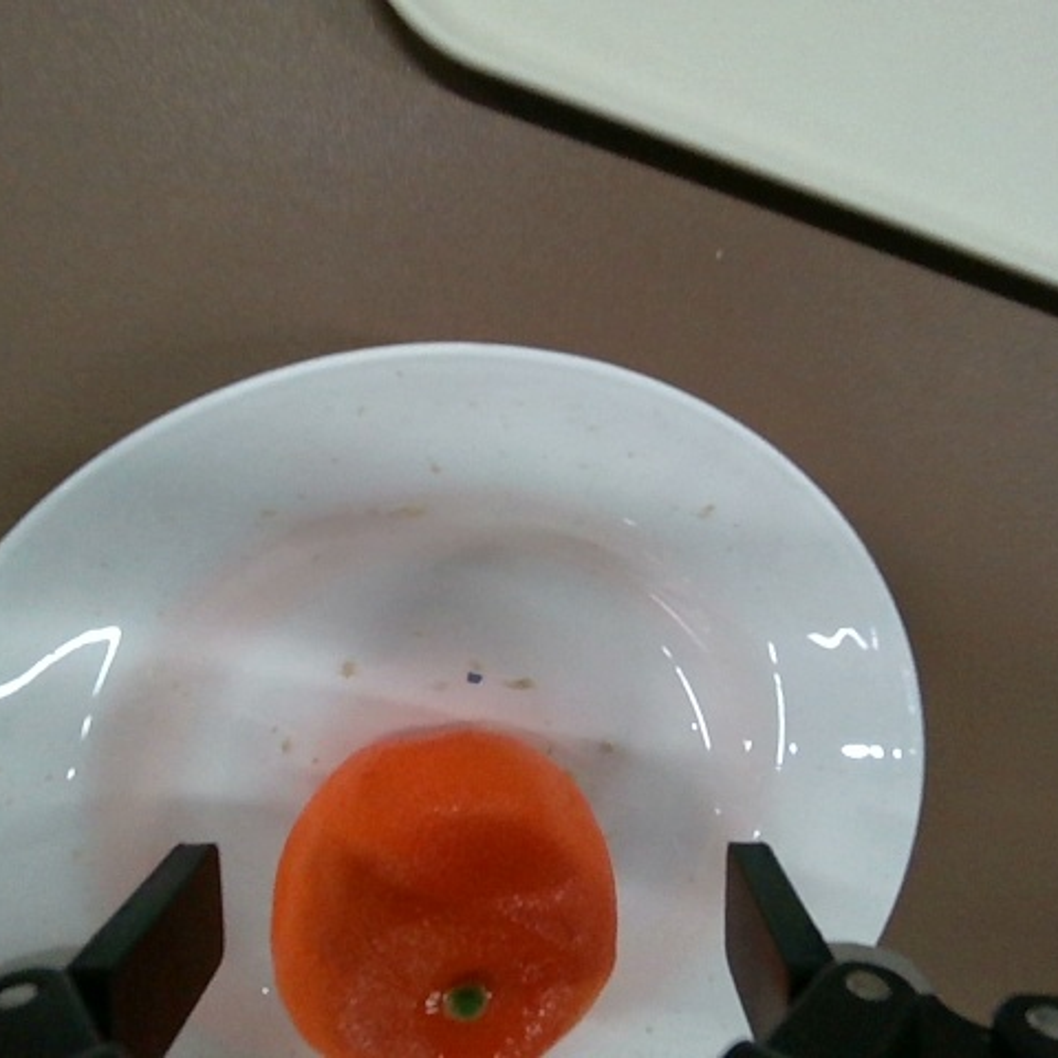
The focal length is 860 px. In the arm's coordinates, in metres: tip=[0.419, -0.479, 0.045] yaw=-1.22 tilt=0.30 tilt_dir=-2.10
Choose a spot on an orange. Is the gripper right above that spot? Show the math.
Orange: at (446, 893)
Going straight down, the gripper lands at: (476, 861)
Offset right in the picture ≈ -0.007 m
Offset up in the picture ≈ 0.001 m
Picture right, in the arm's axes = (cos(yaw), sin(yaw)) = (cos(-1.22), sin(-1.22)) = (0.344, -0.939)
Picture up, in the arm's axes = (-sin(yaw), cos(yaw)) = (0.939, 0.344)
Move = offset right × picture right + offset up × picture up = -0.007 × (0.344, -0.939) + 0.001 × (0.939, 0.344) = (-0.001, 0.007) m
New position = tip + move = (0.419, -0.479) + (-0.001, 0.007) = (0.418, -0.472) m
Length of the move = √((-0.001)² + 0.007²) = 0.007 m
Lined up (within 0.02 m)? 0.007 < 0.02, so yes
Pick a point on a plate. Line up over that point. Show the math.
Plate: at (258, 574)
Going straight down, the gripper lands at: (476, 861)
Offset right in the picture ≈ -0.039 m
Offset up in the picture ≈ 0.048 m
Picture right, in the arm's axes = (cos(yaw), sin(yaw)) = (cos(-1.22), sin(-1.22)) = (0.344, -0.939)
Picture up, in the arm's axes = (-sin(yaw), cos(yaw)) = (0.939, 0.344)
Move = offset right × picture right + offset up × picture up = -0.039 × (0.344, -0.939) + 0.048 × (0.939, 0.344) = (0.032, 0.053) m
New position = tip + move = (0.419, -0.479) + (0.032, 0.053) = (0.451, -0.426) m
Length of the move = √(0.032² + 0.053²) = 0.062 m
Lined up before moving (within 0.02 m)? 0.062 ≥ 0.02, so no
